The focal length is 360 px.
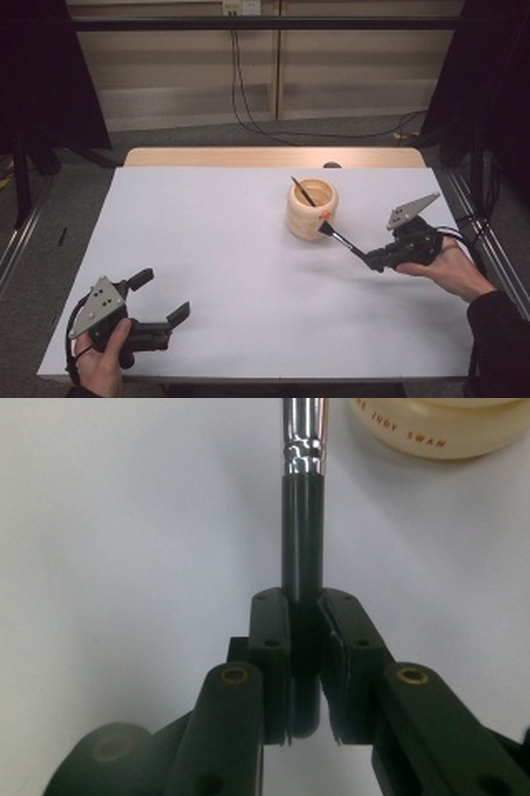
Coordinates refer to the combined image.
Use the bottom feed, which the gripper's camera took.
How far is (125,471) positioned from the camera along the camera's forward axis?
0.205m

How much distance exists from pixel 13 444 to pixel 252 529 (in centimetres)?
16.5

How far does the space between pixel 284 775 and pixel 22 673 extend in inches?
5.14

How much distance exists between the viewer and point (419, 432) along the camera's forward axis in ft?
0.542

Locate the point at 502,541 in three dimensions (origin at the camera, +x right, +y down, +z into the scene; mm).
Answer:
(112, -26, 167)

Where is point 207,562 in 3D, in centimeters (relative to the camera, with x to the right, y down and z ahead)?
(-2.8, -1.7, 18.0)

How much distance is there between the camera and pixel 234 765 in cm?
4.9

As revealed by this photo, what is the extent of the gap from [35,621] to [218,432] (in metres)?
0.141

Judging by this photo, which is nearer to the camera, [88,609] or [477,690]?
[477,690]

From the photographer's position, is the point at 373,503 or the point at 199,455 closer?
the point at 373,503

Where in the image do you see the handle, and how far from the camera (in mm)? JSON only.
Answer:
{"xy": [300, 538], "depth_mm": 84}

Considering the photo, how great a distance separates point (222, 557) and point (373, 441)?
10.4 cm

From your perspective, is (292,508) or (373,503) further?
(373,503)

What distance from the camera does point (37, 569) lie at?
7.47 inches

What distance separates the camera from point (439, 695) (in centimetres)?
6.3

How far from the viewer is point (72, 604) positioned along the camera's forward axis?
181 mm

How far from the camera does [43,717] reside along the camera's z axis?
0.163m

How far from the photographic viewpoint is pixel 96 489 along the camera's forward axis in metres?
0.203
